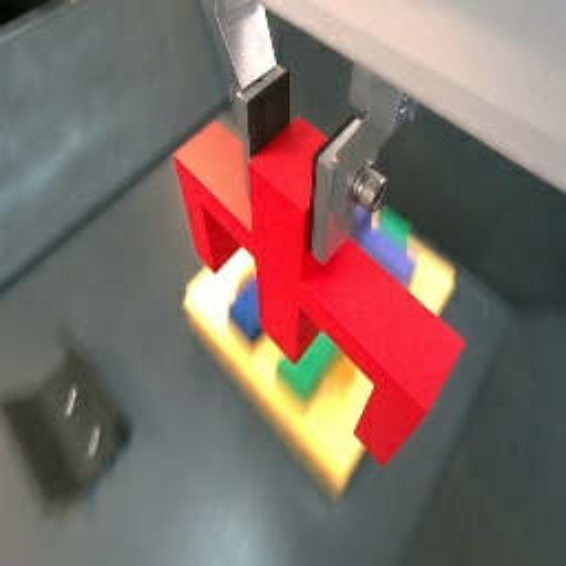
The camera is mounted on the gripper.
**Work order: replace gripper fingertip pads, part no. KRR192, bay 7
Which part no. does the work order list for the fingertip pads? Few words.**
Part no. KRR192

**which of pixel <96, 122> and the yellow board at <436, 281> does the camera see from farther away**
pixel <96, 122>

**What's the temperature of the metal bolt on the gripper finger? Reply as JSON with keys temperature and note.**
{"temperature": null, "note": "can't tell from a photo"}

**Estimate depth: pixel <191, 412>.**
around 0.400 m

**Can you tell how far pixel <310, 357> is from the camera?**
around 0.340 m

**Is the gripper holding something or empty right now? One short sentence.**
It's holding a block between its fingers.

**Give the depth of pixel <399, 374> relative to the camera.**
around 0.137 m

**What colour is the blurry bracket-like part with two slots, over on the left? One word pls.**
Black

